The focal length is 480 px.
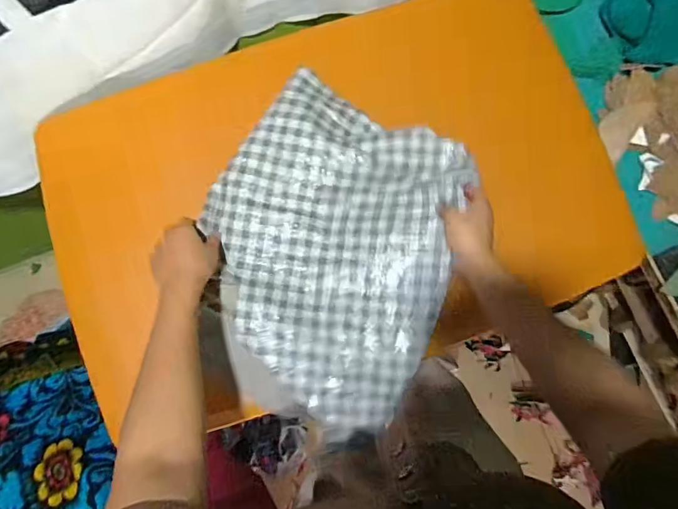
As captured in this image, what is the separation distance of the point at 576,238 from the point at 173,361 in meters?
0.693

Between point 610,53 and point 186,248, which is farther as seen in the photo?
point 610,53

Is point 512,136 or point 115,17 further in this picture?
point 512,136

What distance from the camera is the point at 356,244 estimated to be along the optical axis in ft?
2.043

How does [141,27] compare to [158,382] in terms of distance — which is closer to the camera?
[158,382]

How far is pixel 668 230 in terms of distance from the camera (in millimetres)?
742

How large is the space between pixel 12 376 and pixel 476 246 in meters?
0.788

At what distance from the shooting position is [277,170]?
2.041 feet

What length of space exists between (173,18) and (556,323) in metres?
0.624

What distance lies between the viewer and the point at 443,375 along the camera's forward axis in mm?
1180

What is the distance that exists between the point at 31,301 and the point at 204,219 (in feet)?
3.018

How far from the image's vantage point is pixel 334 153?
60.6 cm

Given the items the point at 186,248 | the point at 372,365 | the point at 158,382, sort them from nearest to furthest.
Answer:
the point at 158,382 < the point at 186,248 < the point at 372,365

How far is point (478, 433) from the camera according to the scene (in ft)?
3.608

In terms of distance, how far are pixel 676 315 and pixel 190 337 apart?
72.3 cm

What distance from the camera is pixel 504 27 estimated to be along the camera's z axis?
0.773 meters

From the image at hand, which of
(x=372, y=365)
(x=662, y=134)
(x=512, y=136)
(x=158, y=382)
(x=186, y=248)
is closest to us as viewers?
(x=158, y=382)

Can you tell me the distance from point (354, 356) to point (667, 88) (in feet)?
2.207

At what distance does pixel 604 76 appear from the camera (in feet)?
2.545

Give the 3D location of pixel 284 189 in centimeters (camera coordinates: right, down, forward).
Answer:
(-7.1, -8.5, 62.4)

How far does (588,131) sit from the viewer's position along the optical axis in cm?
75.5

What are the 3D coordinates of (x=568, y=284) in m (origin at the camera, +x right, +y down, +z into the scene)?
(0.410, 0.054, 0.851)

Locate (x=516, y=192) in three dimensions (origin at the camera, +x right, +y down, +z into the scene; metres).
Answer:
(0.328, -0.114, 0.881)
